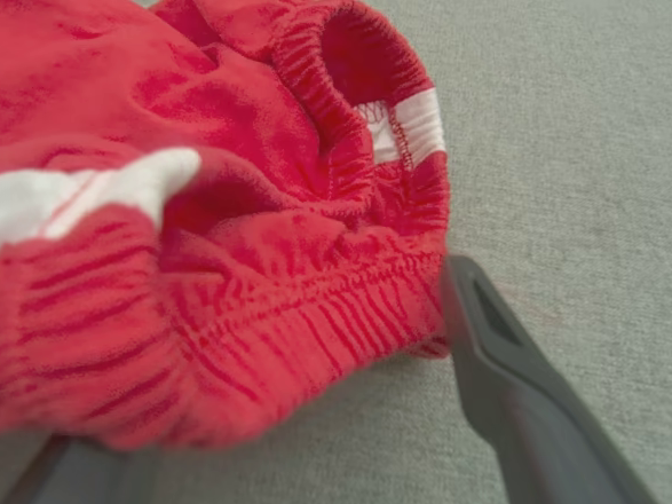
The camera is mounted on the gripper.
- What's the camera's distance to the point at [349, 277]? Tell me briefly.
- Roughly 12.2 cm.
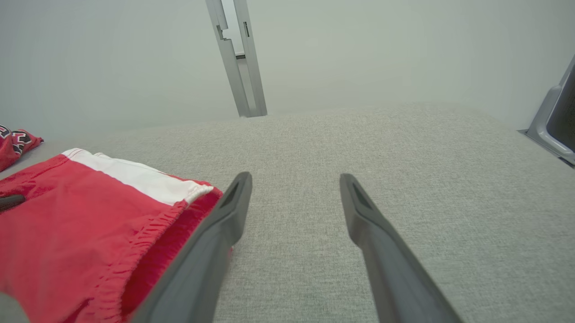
- What's the camera's distance to the point at [310, 163]? Tell me briefly.
- Roughly 26.8 cm.
